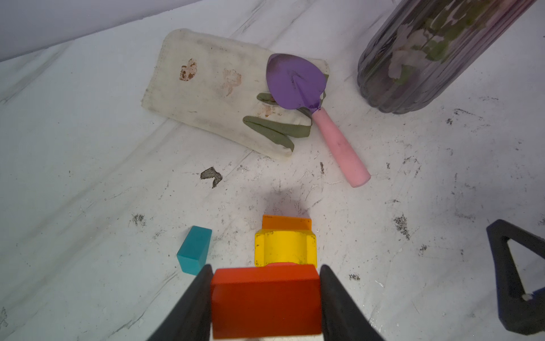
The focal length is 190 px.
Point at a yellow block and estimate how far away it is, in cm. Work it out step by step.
Pixel: (286, 238)
Edges: (255, 241), (316, 241)
Size in pixels = 316 - 255 = 61 px
Actual size ~ 5.7 cm
Distance = focal length * actual size / size in pixels = 190 * 5.7 / 61 = 17.8 cm
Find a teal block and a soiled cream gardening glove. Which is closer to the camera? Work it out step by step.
Teal block: pixel (192, 253), depth ~ 23.6 cm
Soiled cream gardening glove: pixel (207, 89), depth ~ 28.2 cm
Compare the depths: 23.6 < 28.2
Answer: teal block
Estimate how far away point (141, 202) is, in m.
0.281
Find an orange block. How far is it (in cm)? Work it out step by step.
Pixel: (265, 301)
Edges: (211, 303), (320, 298)
Size in pixels = sqrt((320 - 211)**2 + (303 - 298)**2) = 109 px
Actual size ~ 4.3 cm
Distance = focal length * actual size / size in pixels = 190 * 4.3 / 109 = 7.5 cm
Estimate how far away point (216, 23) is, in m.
0.306
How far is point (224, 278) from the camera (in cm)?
8.0
